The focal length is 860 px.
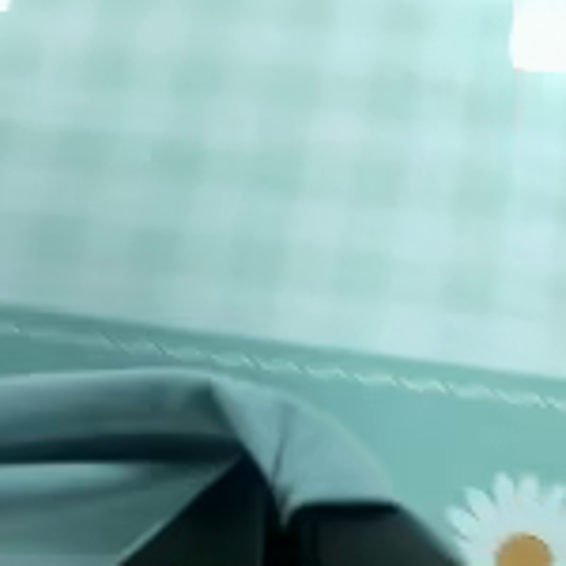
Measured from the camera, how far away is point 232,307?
2.146 ft

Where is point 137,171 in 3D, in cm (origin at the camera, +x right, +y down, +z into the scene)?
(-11.7, -8.9, 69.5)

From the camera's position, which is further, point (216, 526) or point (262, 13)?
point (262, 13)

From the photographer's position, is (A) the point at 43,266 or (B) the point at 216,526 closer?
(B) the point at 216,526

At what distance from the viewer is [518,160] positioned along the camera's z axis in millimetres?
683

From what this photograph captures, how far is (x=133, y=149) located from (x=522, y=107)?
1.031 ft

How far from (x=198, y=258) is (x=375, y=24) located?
0.251 m

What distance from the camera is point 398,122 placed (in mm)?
699

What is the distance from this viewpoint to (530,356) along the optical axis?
629 mm

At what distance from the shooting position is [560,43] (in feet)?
2.338

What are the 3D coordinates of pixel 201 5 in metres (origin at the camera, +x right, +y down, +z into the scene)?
(-0.069, -0.237, 0.742)

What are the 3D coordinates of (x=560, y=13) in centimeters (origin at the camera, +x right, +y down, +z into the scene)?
(22.9, -22.3, 72.1)

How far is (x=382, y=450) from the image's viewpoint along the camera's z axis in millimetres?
611

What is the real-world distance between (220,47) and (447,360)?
322mm

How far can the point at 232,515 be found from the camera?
15.1cm

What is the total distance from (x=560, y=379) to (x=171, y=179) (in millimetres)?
334

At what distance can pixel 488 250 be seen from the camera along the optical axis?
0.659m

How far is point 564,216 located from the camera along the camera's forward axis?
2.179ft

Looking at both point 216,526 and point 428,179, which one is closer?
point 216,526

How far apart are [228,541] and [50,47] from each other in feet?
2.194

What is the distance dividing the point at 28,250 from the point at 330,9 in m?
0.321
